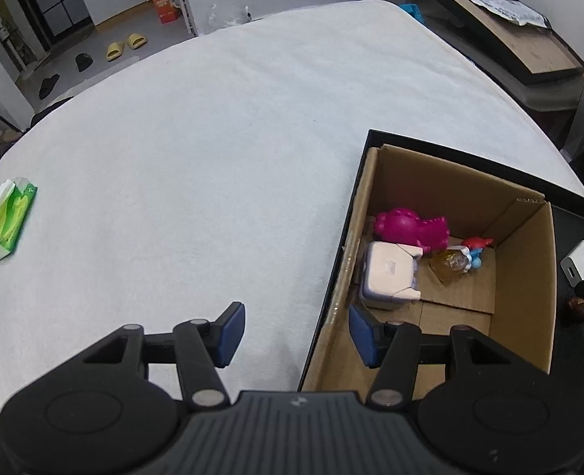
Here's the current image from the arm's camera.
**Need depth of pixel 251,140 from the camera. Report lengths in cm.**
32.9 cm

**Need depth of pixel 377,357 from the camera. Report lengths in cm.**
9.5 cm

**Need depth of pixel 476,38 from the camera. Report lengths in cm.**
45.3 cm

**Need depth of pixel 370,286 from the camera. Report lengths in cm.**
19.3 cm

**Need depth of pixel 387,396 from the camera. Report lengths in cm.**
6.0 cm

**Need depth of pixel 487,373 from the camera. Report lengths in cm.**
6.1 cm

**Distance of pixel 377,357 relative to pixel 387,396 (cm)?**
3.6 cm

